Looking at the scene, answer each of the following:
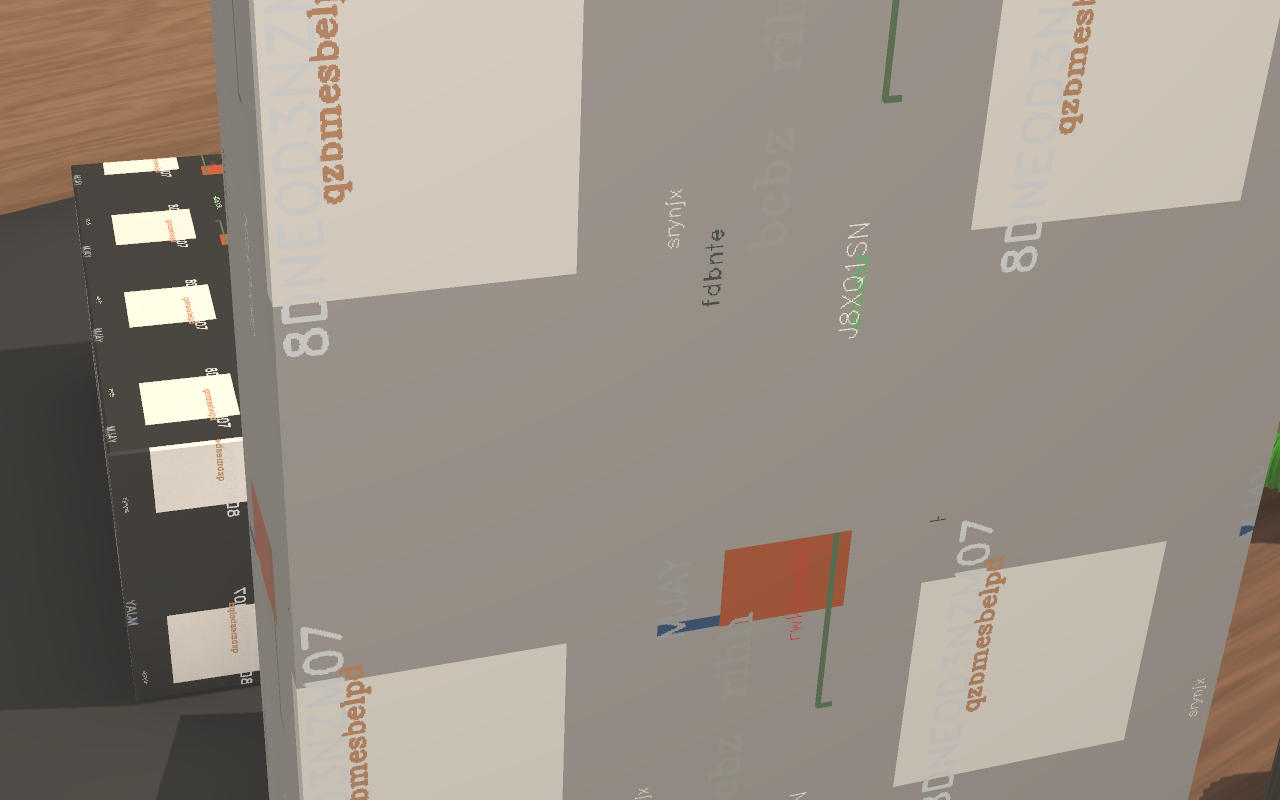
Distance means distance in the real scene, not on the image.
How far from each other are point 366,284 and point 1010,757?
0.591 ft

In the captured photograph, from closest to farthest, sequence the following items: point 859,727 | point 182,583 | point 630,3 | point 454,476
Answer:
point 630,3 → point 454,476 → point 859,727 → point 182,583

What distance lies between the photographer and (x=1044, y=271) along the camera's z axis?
1.089ft

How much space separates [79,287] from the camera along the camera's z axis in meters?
0.783

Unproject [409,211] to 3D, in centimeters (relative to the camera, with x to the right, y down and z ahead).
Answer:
(-3.5, -2.9, 28.7)

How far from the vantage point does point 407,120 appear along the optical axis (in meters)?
0.280

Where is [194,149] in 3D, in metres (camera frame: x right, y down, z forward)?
(-0.210, -0.118, 0.893)

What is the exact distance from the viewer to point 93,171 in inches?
26.52

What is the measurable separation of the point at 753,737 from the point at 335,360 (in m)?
0.121

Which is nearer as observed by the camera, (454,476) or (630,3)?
(630,3)

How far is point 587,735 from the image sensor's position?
350mm

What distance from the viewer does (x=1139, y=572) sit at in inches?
14.82

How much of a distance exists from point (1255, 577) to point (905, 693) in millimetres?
302

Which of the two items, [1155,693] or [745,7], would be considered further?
[1155,693]

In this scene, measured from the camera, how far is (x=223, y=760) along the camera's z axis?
1.753ft

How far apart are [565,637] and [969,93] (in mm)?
117

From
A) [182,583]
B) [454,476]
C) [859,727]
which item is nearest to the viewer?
[454,476]

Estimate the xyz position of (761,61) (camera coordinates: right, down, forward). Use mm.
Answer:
(19, -52, 294)

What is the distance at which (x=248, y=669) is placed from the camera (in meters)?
0.559

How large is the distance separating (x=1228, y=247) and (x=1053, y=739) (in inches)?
4.40

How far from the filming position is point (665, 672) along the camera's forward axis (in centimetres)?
34.9

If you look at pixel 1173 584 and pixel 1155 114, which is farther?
pixel 1173 584

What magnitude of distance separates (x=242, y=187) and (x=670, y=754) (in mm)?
134
